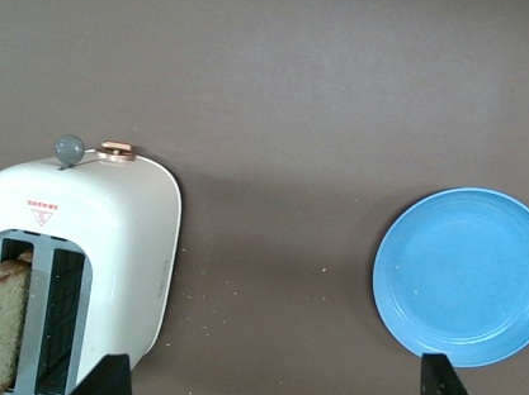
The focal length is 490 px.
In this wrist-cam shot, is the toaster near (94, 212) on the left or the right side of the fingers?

left

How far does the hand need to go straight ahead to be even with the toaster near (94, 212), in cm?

21.5 centimetres

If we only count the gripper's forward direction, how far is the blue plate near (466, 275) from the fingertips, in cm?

36.9 centimetres

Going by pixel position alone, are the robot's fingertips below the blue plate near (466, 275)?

yes

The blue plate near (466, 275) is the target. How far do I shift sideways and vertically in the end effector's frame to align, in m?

right by 0.183 metres, down by 0.077 metres

